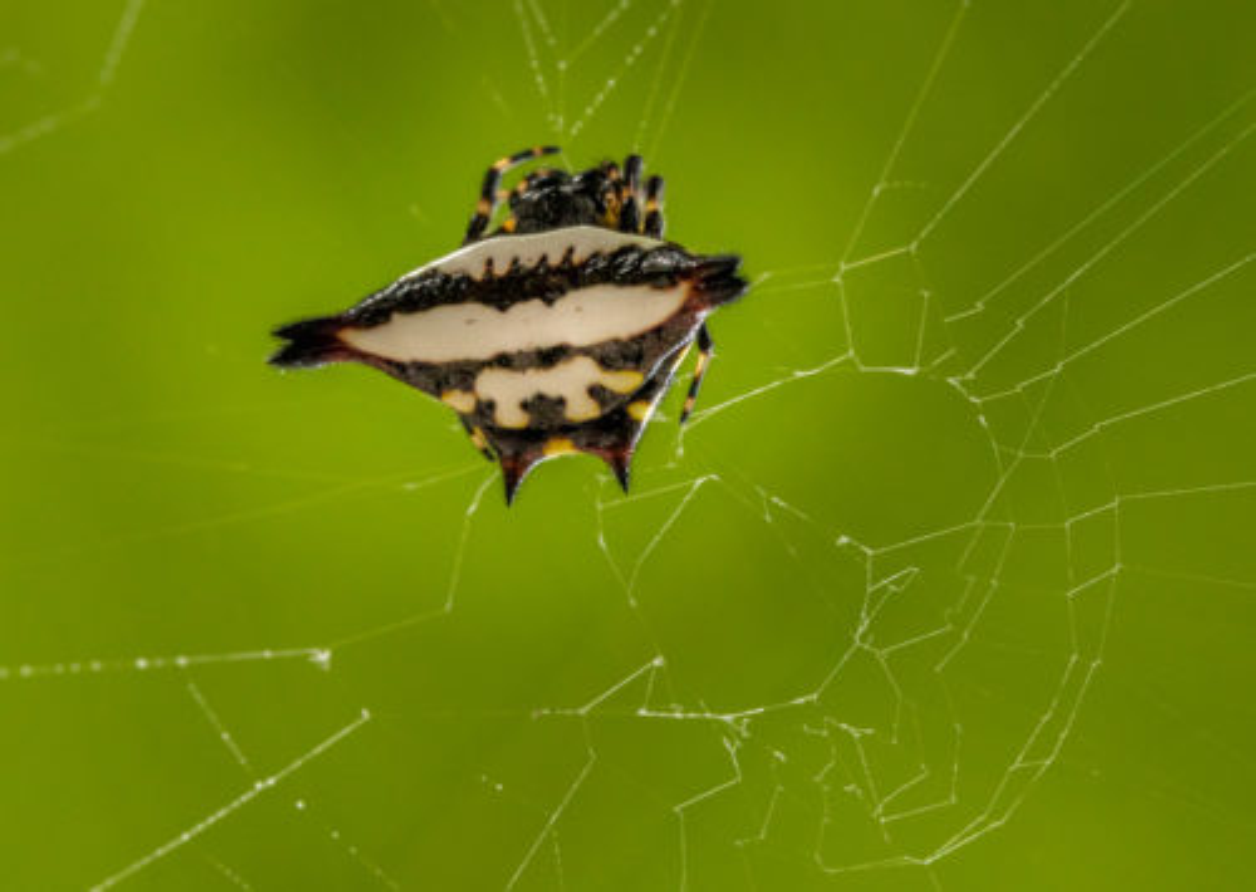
how far apart the spider located at (543,317) and the point at (845,81)
Measure in inches.
0.7 in
how far apart the point at (533,546) and the point at (172,222)
Measure in inches.
0.6 in
How far back from the lens is the point at (533,546)? Measure in inches.
2.3 in
Is the spider located at (543,317) more than 0.71 in from where the picture was taken? Yes or no?
yes
Need depth of the point at (1003,330) from the camera. Measure in inches.
2.2 in
Taking 1 in as the threshold, is the point at (845,81) beyond it from the camera? Yes or no?
yes
What's the distance to the point at (172,222) from the camera position? Measure in inches.
2.1 in
